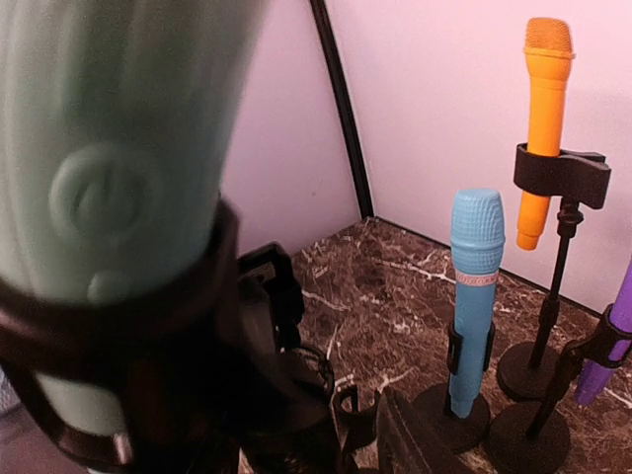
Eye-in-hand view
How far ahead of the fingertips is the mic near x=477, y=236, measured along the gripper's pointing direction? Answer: 14.1cm
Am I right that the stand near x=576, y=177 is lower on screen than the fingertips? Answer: no
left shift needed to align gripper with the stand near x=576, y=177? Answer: no
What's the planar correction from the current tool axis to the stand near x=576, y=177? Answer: 24.6cm right, 3.4cm up
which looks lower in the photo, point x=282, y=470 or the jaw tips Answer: point x=282, y=470
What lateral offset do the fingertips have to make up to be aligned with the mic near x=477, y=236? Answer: 12.3cm right
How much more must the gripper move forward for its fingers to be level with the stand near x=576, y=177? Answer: 17.8cm
